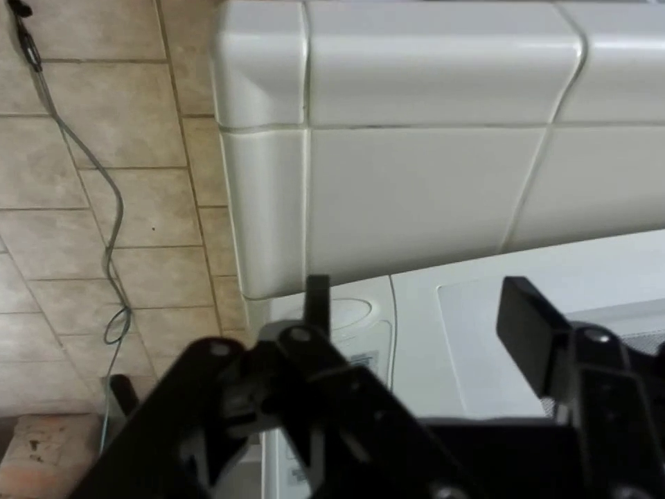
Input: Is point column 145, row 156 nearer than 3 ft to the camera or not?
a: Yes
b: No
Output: b: No
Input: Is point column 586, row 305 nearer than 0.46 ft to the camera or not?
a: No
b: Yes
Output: a: No
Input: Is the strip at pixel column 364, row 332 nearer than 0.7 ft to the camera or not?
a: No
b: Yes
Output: a: No
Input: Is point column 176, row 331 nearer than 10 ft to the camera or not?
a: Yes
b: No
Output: a: Yes
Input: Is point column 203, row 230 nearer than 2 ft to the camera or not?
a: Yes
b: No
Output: b: No
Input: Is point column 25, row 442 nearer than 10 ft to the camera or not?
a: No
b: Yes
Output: b: Yes
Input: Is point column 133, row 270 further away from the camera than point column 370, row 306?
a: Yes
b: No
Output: a: Yes
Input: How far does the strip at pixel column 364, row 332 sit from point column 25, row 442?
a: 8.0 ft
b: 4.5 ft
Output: a: 8.0 ft
